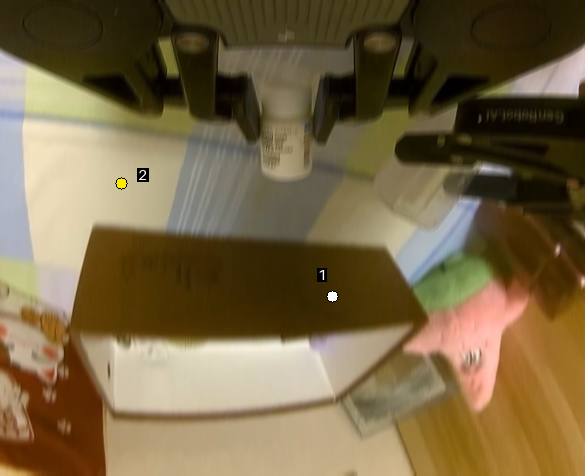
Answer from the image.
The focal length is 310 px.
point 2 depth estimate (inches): 9.7
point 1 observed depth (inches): 11.9
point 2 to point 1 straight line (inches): 8.7
